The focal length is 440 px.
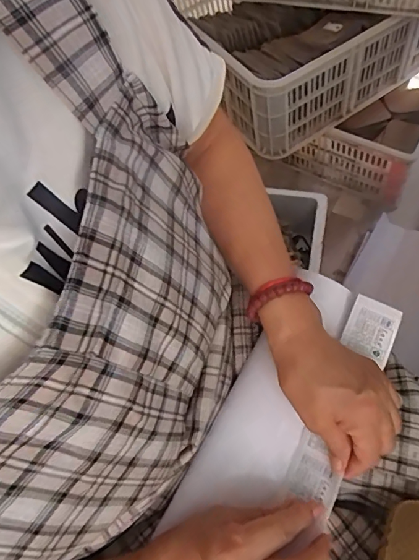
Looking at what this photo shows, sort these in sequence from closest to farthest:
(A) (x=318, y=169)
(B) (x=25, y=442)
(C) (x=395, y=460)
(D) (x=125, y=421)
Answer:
1. (B) (x=25, y=442)
2. (D) (x=125, y=421)
3. (C) (x=395, y=460)
4. (A) (x=318, y=169)

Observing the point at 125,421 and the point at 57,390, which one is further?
the point at 125,421

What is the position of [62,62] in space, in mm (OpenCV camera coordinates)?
(-62, -94, 193)

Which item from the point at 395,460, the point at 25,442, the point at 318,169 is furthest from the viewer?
the point at 318,169

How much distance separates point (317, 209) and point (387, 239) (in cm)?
27.1

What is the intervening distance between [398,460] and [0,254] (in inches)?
12.82

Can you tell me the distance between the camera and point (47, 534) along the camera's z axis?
9.47 inches

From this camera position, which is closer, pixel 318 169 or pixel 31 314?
pixel 31 314

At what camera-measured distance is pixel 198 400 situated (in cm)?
34.3

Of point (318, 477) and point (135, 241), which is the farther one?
point (318, 477)

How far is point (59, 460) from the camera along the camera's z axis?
22.5 centimetres

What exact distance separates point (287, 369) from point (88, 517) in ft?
0.515

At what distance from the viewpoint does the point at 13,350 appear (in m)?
0.203

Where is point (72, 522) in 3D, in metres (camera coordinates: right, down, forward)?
(-0.068, 0.123, 0.249)

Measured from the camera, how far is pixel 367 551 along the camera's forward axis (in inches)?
14.55

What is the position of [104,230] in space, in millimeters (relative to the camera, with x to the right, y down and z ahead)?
(-46, -23, 207)

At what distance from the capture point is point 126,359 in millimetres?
229

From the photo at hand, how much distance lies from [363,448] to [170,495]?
6.42 inches

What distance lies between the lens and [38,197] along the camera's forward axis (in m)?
0.209

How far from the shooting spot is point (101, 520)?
267 mm

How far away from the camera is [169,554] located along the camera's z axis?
1.055ft

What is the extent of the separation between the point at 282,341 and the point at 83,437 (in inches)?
6.54

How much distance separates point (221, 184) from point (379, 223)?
0.790m
